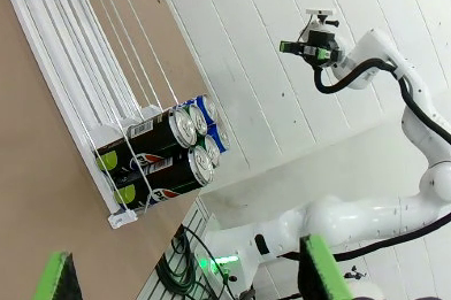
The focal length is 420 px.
The length of the black can located at x=184, y=172 is about 14.2cm.
